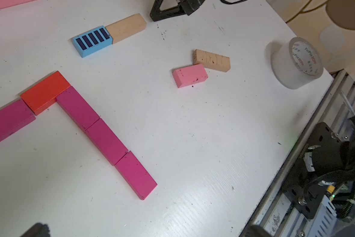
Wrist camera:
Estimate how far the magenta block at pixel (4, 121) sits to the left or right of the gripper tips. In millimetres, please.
179 mm left
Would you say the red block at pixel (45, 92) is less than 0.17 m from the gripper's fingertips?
No
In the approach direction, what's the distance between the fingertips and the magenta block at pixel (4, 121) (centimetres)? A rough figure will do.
About 16 cm
